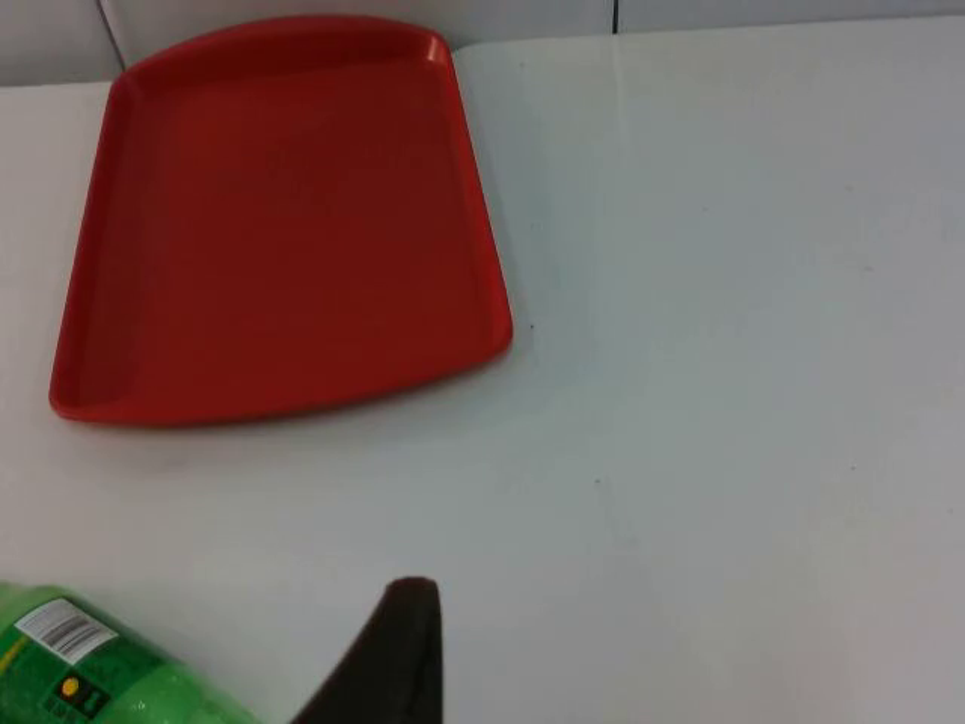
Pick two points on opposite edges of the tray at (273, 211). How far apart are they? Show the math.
Physical size ≈ 25.5 cm
Edges: (78, 249), (480, 185)
Apparent size = √((480 − 78)² + (249 − 185)²) = 407 px
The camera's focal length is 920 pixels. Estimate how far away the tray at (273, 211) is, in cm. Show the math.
Distance = focal length × physical size / apparent size = 920 × 25.5 / 407 = 57.6 cm
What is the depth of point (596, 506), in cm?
44.8
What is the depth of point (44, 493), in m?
0.48
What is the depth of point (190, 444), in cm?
49.0
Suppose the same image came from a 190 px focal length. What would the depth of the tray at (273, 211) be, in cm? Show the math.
Distance = focal length × physical size / apparent size = 190 × 25.5 / 407 = 11.9 cm
